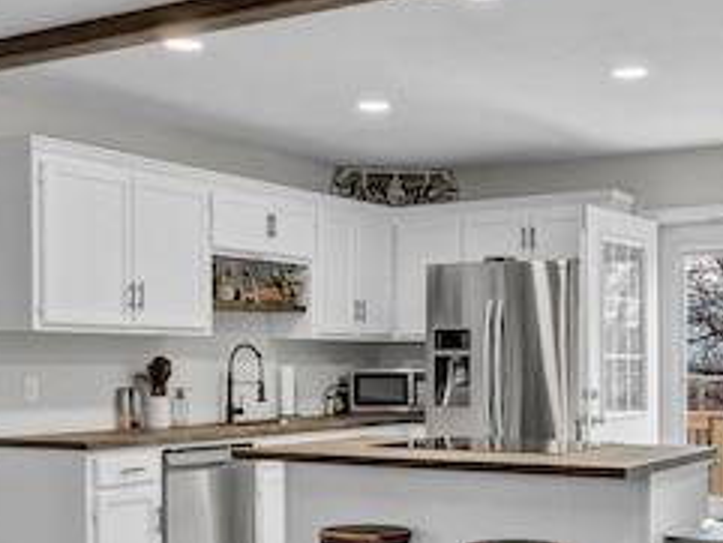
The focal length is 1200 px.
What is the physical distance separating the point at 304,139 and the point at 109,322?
1653 mm

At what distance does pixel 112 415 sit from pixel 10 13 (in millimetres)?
2184

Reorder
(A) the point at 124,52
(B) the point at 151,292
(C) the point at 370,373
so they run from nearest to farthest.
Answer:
1. (A) the point at 124,52
2. (B) the point at 151,292
3. (C) the point at 370,373

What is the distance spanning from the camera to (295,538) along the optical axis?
4.45 meters

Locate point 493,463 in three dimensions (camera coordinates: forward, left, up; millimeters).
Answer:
(3891, -437, -634)

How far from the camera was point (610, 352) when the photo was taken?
6.39m

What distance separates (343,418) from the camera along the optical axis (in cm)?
672

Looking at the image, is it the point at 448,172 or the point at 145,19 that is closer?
the point at 145,19

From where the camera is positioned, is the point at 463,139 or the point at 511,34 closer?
the point at 511,34

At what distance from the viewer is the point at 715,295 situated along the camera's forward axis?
6.64 m

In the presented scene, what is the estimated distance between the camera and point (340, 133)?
6.31 metres

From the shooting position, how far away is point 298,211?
6.53 meters

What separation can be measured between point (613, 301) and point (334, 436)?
65.6 inches

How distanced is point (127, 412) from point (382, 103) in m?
1.92

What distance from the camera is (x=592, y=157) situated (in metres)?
6.90

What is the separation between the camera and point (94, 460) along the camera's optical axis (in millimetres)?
4935

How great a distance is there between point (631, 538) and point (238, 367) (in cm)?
322

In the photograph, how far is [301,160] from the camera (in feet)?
23.5

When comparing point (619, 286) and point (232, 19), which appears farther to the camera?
point (619, 286)

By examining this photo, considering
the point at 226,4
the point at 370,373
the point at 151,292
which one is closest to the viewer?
the point at 226,4

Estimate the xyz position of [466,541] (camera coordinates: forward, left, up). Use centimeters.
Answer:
(408, -36, -94)

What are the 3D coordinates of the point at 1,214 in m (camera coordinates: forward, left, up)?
(5.21, 1.51, 0.23)

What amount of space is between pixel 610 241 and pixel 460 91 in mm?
1501
